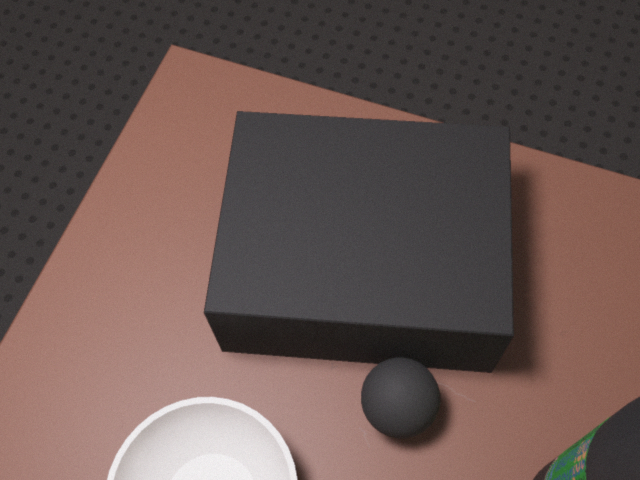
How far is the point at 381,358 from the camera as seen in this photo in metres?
0.438

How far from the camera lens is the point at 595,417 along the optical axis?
0.432 meters

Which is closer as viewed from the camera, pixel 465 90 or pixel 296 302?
pixel 296 302

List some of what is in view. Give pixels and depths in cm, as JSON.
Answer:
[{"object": "box", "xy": [365, 241], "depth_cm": 40.9}]

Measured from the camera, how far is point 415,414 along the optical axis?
398 mm

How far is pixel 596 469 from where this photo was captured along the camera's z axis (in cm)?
29.5

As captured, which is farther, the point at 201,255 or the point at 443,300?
the point at 201,255

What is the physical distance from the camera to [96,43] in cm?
133.4

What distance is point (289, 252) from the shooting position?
40.8cm

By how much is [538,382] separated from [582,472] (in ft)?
0.431

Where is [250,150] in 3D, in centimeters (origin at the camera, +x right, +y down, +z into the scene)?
(-3.9, -5.0, 43.6)

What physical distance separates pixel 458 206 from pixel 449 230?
0.015 meters

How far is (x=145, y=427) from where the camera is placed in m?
0.401

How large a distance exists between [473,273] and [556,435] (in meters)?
0.108

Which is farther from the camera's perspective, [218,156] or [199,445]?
[218,156]

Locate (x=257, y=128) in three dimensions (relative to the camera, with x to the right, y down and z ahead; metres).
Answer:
(-0.036, -0.064, 0.443)

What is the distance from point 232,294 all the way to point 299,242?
45mm

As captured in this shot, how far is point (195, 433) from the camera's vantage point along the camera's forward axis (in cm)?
42.1
